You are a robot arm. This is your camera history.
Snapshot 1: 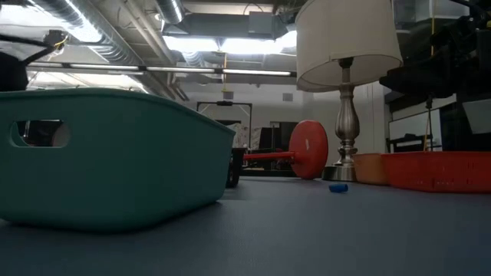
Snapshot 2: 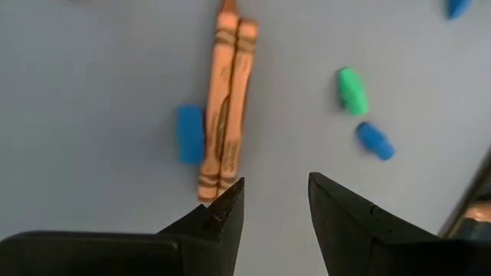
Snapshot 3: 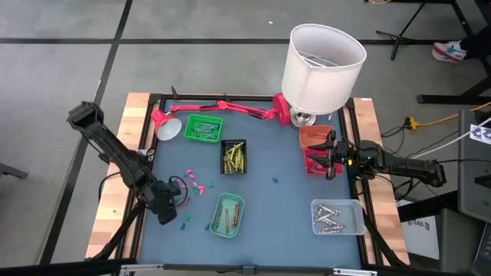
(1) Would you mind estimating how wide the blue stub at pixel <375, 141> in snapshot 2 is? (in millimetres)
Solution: Looks like 14 millimetres.
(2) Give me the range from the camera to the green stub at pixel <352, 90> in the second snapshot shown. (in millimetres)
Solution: Around 131 millimetres.
